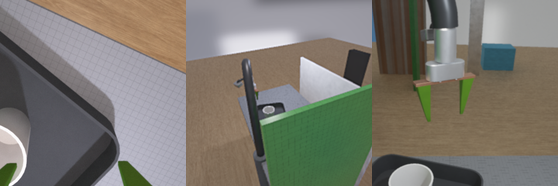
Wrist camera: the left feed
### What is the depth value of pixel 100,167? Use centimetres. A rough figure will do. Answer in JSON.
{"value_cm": 32}

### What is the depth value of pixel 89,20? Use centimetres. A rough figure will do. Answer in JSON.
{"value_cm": 98}

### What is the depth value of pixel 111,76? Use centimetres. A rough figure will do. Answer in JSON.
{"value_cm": 32}

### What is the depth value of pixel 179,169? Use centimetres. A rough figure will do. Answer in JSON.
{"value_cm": 37}

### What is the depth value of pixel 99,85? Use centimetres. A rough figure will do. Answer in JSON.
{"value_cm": 33}

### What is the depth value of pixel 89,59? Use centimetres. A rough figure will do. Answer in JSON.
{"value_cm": 32}

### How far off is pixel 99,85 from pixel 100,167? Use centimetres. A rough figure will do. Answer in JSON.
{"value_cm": 11}

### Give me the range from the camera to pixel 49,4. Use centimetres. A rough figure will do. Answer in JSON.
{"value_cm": 95}

